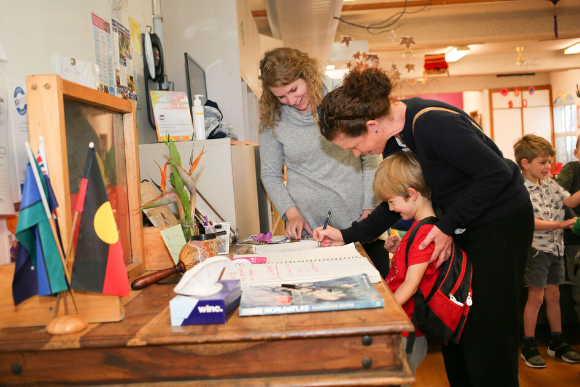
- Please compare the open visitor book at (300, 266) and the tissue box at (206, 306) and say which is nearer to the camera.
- the tissue box
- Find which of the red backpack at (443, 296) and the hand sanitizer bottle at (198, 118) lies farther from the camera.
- the hand sanitizer bottle
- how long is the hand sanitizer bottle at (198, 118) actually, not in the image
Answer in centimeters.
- roughly 17.8 centimeters
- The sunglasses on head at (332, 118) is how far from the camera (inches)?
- roughly 82.8 inches
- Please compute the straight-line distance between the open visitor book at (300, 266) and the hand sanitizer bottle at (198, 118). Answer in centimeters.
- roughly 97.7 centimeters
